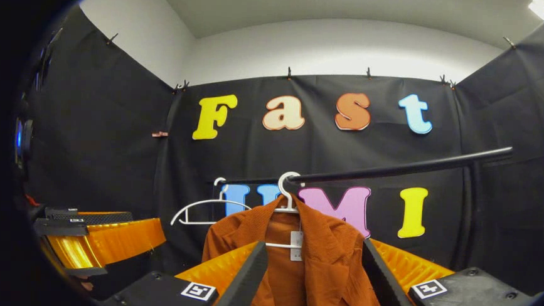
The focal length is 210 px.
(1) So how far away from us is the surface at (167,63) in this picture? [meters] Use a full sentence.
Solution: The camera is separated from the surface at (167,63) by 1.770 meters.
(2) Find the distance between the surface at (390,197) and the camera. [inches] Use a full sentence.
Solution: The camera sees the surface at (390,197) at a depth of 31.1 inches.
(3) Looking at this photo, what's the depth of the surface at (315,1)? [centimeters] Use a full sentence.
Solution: Measured from the camera, the surface at (315,1) is 162.5 centimeters away.
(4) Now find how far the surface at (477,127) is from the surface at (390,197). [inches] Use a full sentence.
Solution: The distance from the surface at (390,197) to the surface at (477,127) is 28.2 inches.
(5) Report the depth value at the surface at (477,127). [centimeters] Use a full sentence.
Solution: Relative to the camera, the surface at (477,127) sits at a depth of 65.9 centimeters.
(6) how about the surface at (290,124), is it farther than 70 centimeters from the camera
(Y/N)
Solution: Y
